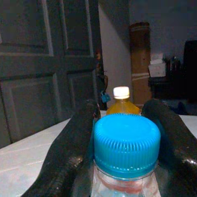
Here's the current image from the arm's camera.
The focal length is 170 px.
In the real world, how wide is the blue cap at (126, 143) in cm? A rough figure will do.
3 cm
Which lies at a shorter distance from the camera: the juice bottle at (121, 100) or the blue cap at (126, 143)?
the blue cap
